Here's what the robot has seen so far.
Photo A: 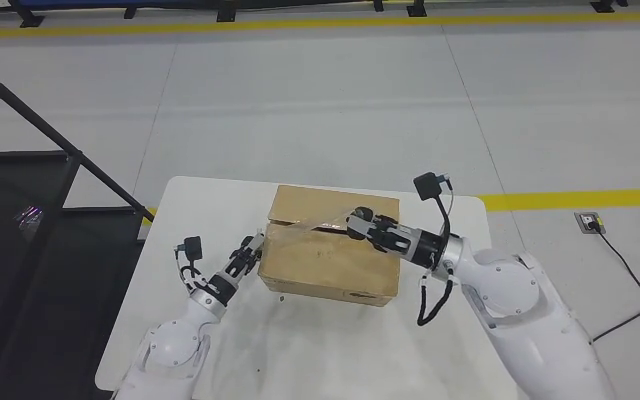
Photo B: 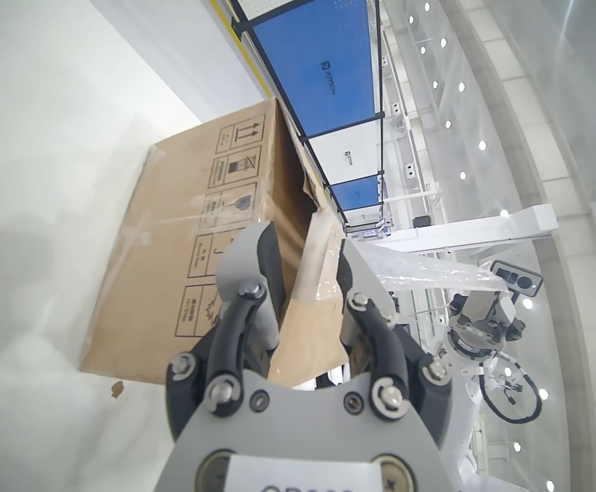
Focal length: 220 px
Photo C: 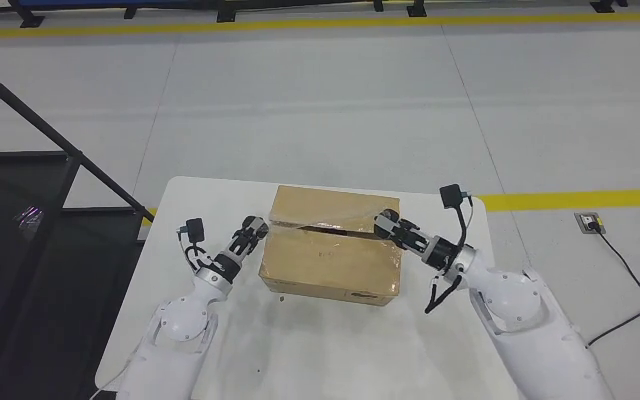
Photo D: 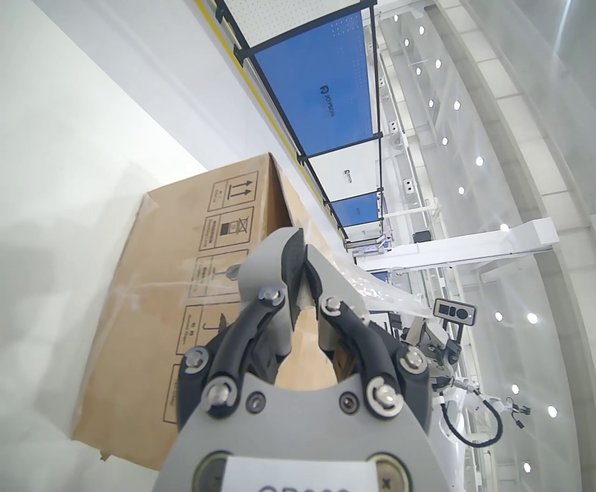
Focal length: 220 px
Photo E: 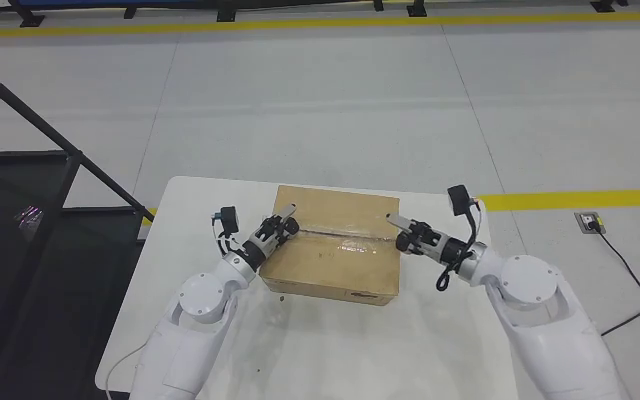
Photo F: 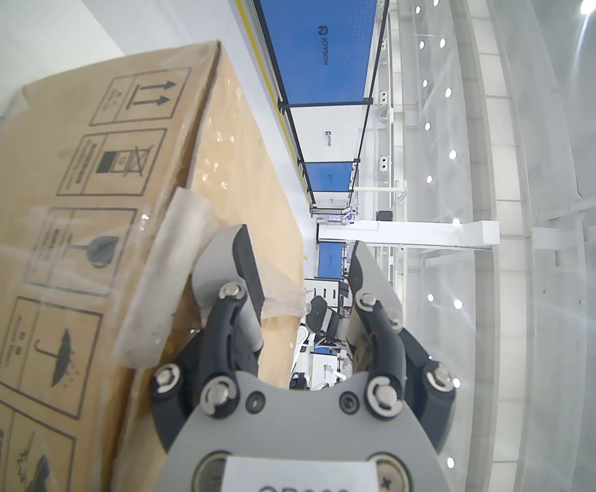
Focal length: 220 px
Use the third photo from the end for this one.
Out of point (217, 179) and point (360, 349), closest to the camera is point (360, 349).
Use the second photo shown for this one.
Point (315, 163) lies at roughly 3585 millimeters from the camera.
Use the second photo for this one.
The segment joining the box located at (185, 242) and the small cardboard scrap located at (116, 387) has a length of 151 millimeters.
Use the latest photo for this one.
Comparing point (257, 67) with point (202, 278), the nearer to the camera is point (202, 278).
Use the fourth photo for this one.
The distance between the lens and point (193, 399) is 65 millimeters.
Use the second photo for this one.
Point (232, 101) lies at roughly 1543 millimeters from the camera.
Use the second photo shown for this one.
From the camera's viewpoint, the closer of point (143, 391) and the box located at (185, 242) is the box located at (185, 242).
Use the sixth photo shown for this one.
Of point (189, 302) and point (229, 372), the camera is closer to point (229, 372).
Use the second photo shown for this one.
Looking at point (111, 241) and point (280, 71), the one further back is point (280, 71).
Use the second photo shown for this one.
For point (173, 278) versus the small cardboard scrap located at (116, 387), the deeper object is the small cardboard scrap located at (116, 387).
